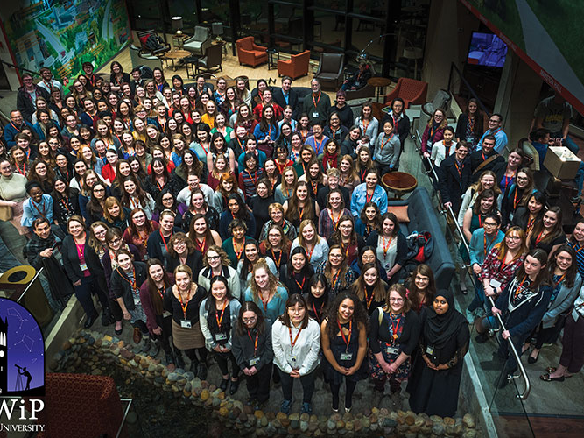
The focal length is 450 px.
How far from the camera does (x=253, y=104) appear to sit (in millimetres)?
9073

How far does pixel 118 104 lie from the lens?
873cm

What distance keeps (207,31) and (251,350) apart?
14435 mm

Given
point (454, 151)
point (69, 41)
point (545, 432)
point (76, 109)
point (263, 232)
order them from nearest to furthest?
point (545, 432) < point (263, 232) < point (454, 151) < point (76, 109) < point (69, 41)

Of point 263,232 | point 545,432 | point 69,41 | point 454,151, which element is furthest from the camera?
point 69,41

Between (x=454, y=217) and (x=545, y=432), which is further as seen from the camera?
(x=454, y=217)

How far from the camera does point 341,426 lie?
15.6 feet

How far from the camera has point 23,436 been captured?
484 cm

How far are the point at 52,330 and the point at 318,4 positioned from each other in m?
13.1

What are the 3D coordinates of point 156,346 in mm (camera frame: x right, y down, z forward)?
(-1740, 1633, 5738)

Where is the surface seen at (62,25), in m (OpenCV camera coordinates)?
(-7.55, -6.35, 14.70)

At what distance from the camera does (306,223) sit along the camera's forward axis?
4837 millimetres

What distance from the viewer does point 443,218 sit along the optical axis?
6.26m

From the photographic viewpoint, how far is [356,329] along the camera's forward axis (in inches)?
163

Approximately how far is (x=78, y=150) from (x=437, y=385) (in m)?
6.35

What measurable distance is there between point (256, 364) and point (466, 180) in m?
3.90

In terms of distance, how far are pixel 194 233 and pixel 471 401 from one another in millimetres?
3514

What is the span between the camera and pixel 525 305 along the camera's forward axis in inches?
168

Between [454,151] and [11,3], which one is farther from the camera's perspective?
[11,3]

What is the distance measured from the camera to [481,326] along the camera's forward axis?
15.4 feet

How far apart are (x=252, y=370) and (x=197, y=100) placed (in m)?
6.12

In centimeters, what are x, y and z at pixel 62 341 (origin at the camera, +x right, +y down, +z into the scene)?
(-298, 159, 581)
